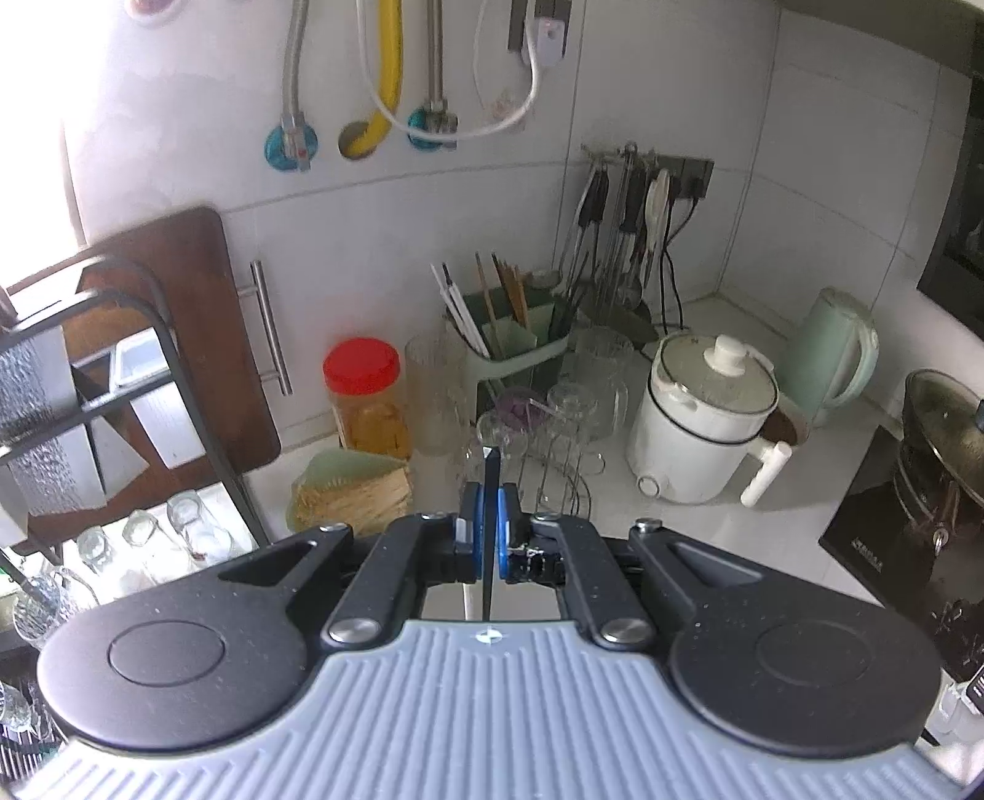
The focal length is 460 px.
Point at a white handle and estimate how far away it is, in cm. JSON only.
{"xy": [773, 456], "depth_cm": 51.3}
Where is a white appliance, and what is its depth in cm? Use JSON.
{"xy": [705, 407], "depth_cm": 49.0}
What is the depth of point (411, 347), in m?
0.578
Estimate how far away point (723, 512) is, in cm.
58.9
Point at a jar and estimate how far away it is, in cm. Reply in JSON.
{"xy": [360, 370], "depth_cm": 51.6}
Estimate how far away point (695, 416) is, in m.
0.503
